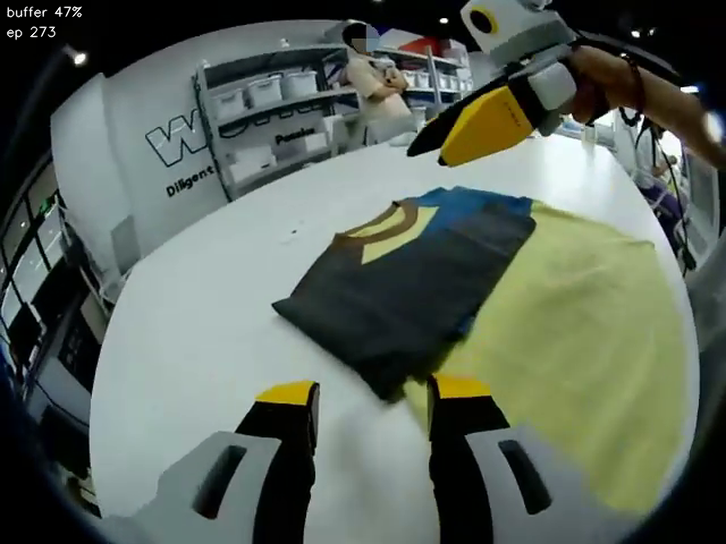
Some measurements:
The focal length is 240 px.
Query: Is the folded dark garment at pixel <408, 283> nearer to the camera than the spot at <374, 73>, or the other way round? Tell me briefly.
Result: Looks like the folded dark garment at pixel <408, 283>.
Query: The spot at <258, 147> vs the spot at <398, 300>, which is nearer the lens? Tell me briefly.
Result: Going with the spot at <398, 300>.
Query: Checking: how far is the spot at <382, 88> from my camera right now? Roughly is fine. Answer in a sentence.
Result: The depth is 1.21 meters.
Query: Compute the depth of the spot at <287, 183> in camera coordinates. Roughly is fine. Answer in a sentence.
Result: I'd say 0.76 meters.
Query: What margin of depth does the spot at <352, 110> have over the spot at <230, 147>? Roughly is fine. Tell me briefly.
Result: 0.68 meters more distance.
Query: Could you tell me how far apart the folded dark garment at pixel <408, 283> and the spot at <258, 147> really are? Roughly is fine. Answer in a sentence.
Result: It comes to 2.23 meters.
